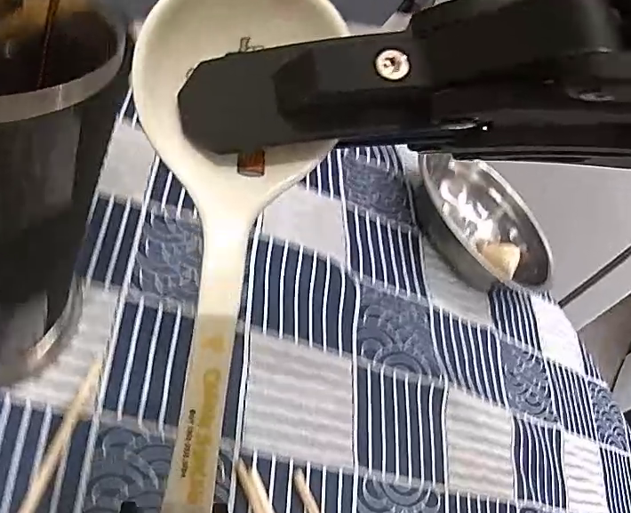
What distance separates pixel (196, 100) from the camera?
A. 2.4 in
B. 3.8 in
B
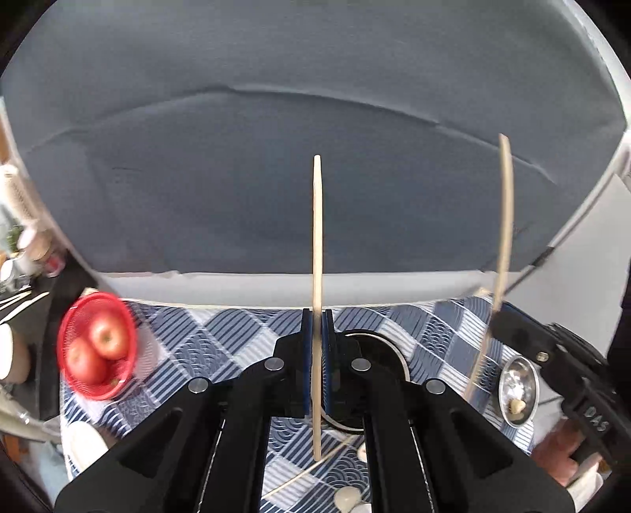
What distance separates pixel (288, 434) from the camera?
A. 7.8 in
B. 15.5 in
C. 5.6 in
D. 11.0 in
D
